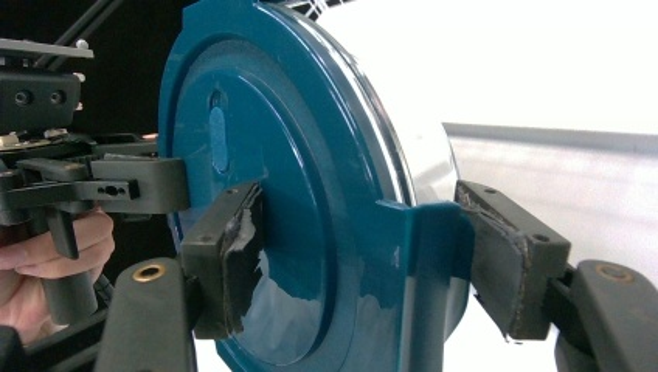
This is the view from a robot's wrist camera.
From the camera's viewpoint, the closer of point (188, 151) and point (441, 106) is point (188, 151).
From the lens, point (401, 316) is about 3 inches away.
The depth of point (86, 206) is 6 inches.
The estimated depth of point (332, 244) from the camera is 3 inches.
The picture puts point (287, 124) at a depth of 3 inches.
